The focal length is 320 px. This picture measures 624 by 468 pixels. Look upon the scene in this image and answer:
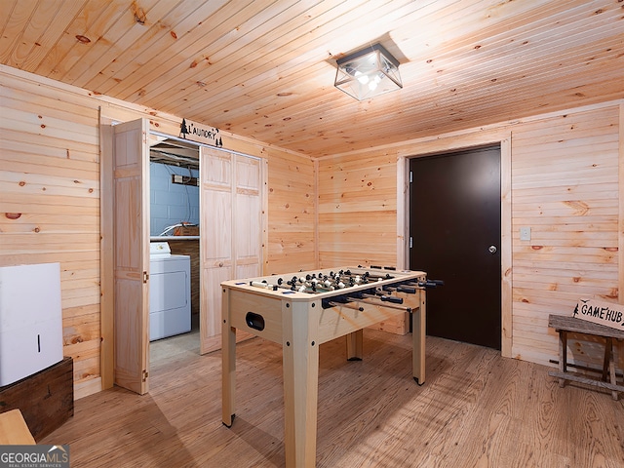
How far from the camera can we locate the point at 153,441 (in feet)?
6.17

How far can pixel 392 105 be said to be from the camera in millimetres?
2748

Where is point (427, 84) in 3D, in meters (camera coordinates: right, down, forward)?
(0.84, -1.08, 2.35)

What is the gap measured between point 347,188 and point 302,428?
317cm

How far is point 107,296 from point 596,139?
416 cm

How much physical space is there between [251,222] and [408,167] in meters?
1.97

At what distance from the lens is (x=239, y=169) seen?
11.8 ft

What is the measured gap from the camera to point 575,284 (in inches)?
110

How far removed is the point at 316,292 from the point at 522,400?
1.75 meters

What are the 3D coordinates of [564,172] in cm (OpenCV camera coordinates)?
(221, -54, 285)

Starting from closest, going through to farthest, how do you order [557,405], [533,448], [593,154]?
1. [533,448]
2. [557,405]
3. [593,154]

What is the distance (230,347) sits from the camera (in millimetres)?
2053

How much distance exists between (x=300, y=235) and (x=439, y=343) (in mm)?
2090

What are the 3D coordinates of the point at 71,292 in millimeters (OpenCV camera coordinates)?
(-1732, 418, 2340)

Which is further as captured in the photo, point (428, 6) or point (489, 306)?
point (489, 306)

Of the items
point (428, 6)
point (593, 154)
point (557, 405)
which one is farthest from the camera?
point (593, 154)

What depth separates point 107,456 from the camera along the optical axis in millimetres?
1748

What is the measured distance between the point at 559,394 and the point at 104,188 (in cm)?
376

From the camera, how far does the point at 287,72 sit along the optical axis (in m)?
2.18

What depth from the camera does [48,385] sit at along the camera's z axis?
1.95 meters

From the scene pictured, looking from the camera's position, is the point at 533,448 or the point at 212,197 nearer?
the point at 533,448

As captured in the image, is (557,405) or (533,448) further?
(557,405)

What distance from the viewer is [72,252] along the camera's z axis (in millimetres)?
2344
